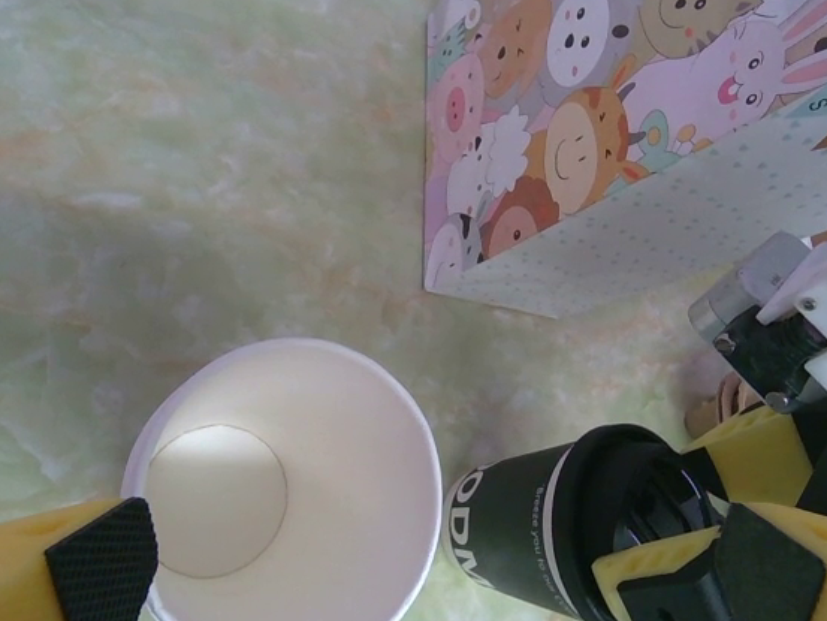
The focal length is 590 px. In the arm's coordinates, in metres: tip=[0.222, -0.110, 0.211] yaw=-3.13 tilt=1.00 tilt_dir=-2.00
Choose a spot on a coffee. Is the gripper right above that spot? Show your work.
Coffee: at (548, 534)
Where the gripper would land: (189, 509)
Offset right in the picture ≈ 0.126 m
Offset up in the picture ≈ -0.008 m
Picture right, in the arm's axes = (cos(yaw), sin(yaw)) = (cos(-3.13), sin(-3.13)) = (-1.000, -0.012)
Picture up, in the arm's axes = (-sin(yaw), cos(yaw)) = (0.012, -1.000)
Move = offset right · picture right + offset up · picture up = 0.126 · (-1.000, -0.012) + (-0.008) · (0.012, -1.000) = (-0.126, 0.006) m
New position = tip + move = (0.222, -0.110) + (-0.126, 0.006) = (0.096, -0.104) m
Distance to move = √((-0.126)² + 0.006²) = 0.126 m
Lined up (within 0.02 m)? 0.126 ≥ 0.02, so no
